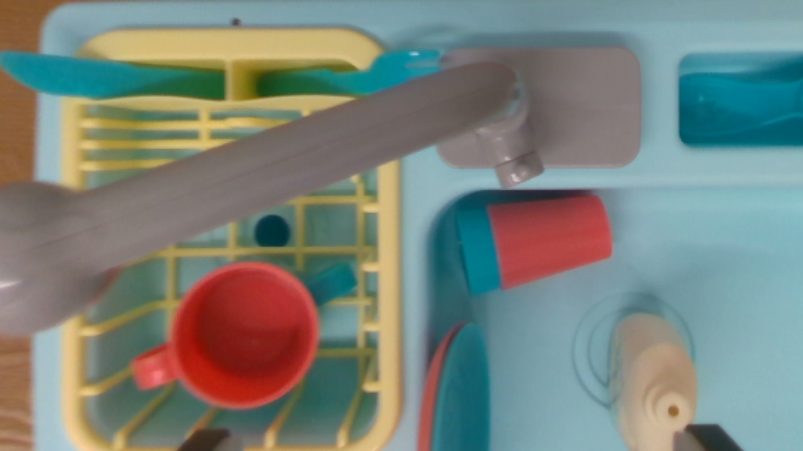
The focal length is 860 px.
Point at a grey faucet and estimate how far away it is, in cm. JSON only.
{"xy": [256, 173], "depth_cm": 19.1}
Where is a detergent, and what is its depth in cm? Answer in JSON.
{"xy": [653, 386], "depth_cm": 34.1}
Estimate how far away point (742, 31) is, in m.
0.36
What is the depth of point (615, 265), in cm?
43.0
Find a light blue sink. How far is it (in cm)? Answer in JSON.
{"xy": [795, 270], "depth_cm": 42.7}
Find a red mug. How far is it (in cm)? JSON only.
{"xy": [244, 336], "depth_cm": 39.3}
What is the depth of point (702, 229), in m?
0.43
